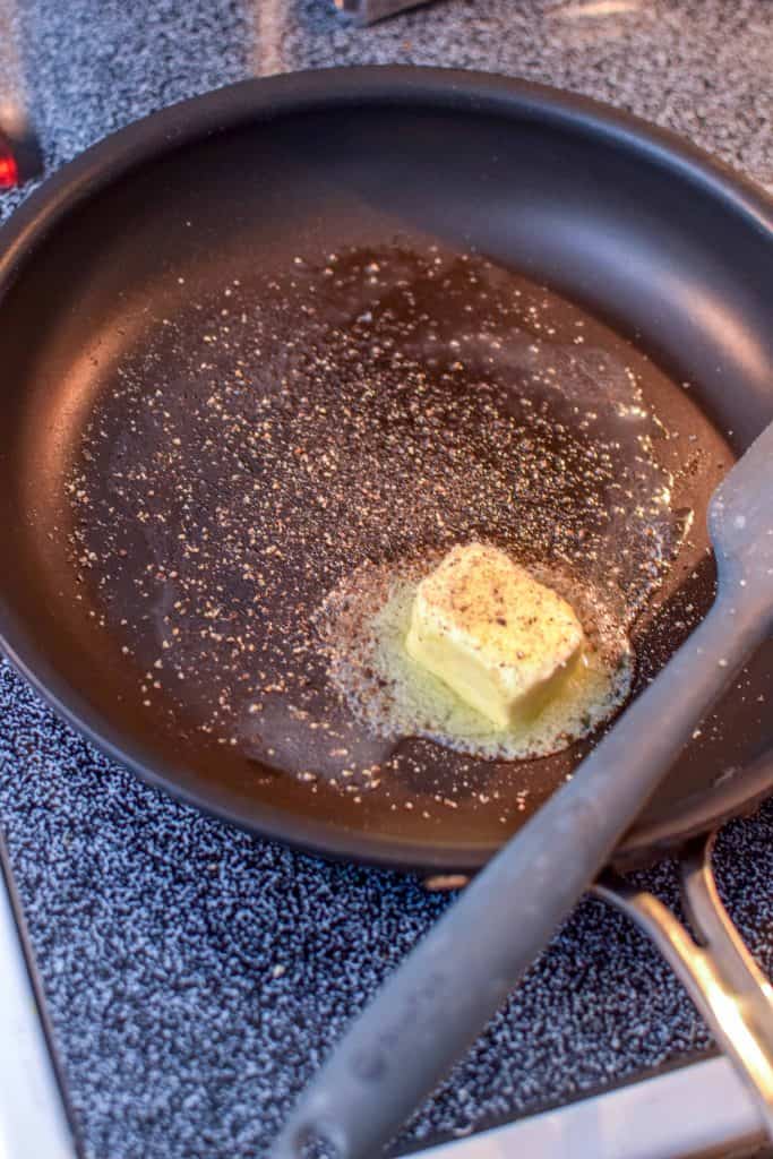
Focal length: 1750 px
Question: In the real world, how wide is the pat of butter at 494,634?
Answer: Approx. 3cm

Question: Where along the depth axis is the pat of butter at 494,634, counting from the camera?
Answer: Approx. 43cm

